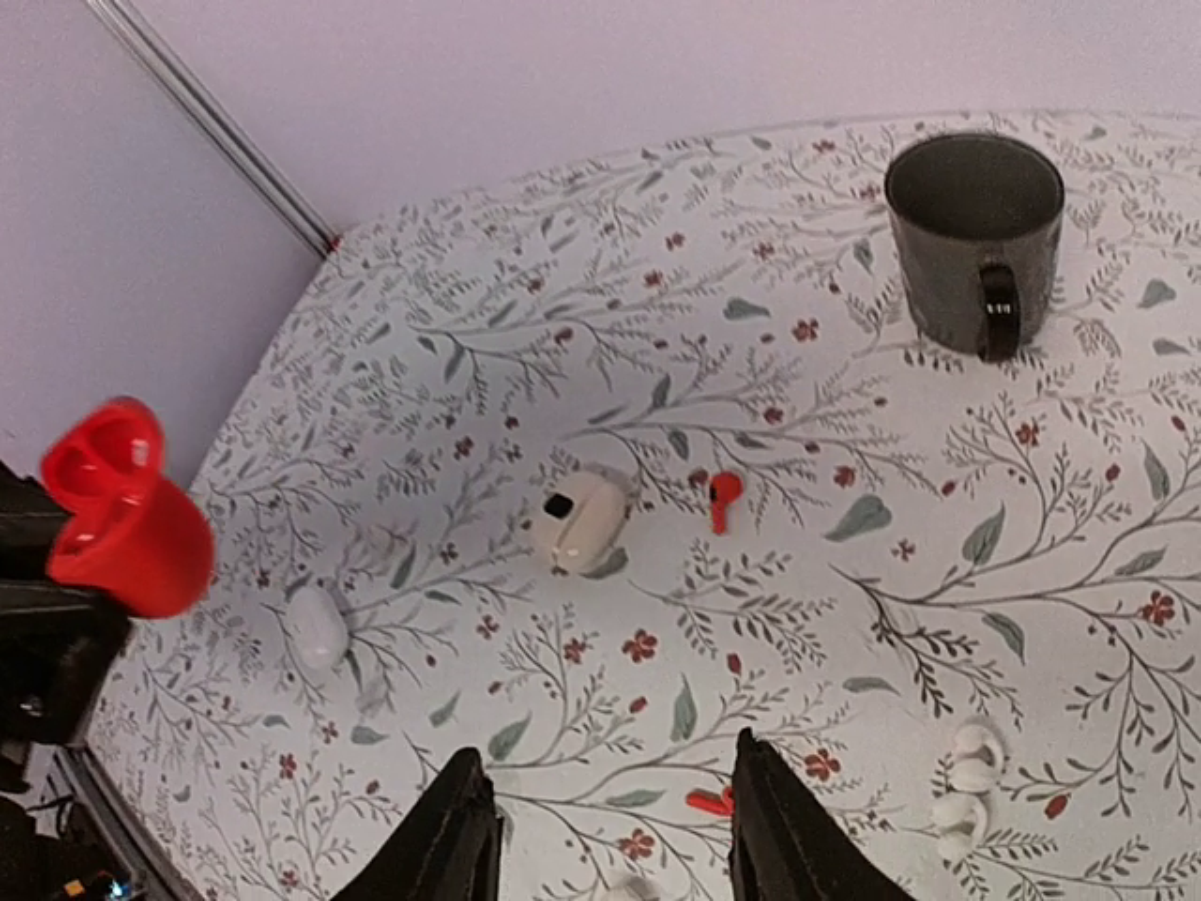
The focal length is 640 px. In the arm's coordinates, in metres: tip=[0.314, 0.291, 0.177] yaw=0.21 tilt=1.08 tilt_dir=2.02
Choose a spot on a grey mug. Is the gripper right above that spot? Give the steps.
Grey mug: at (972, 196)
Spot straight below the gripper: (794, 791)
Error right in the picture ~ 0.157 m
Error up in the picture ~ 0.257 m
Picture right, in the arm's axes = (cos(yaw), sin(yaw)) = (cos(0.21), sin(0.21)) = (0.978, 0.208)
Picture up, in the arm's axes = (-sin(yaw), cos(yaw)) = (-0.208, 0.978)
Move = error right * picture right + error up * picture up = 0.157 * (0.978, 0.208) + 0.257 * (-0.208, 0.978) = (0.100, 0.284) m
New position = tip + move = (0.314, 0.291) + (0.100, 0.284) = (0.414, 0.575) m
Distance to move = sqrt(0.100**2 + 0.284**2) = 0.301 m
Lined up (within 0.02 m)? 0.301 >= 0.02, so no
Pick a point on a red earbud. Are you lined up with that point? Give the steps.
Red earbud: at (727, 487)
Spot straight below the gripper: (794, 791)
Error right in the picture ~ -0.016 m
Error up in the picture ~ 0.154 m
Picture right, in the arm's axes = (cos(yaw), sin(yaw)) = (cos(0.21), sin(0.21)) = (0.978, 0.208)
Picture up, in the arm's axes = (-sin(yaw), cos(yaw)) = (-0.208, 0.978)
Move = error right * picture right + error up * picture up = -0.016 * (0.978, 0.208) + 0.154 * (-0.208, 0.978) = (-0.048, 0.147) m
New position = tip + move = (0.314, 0.291) + (-0.048, 0.147) = (0.266, 0.438) m
Distance to move = sqrt((-0.048)**2 + 0.147**2) = 0.155 m
Lined up (within 0.02 m)? 0.155 >= 0.02, so no
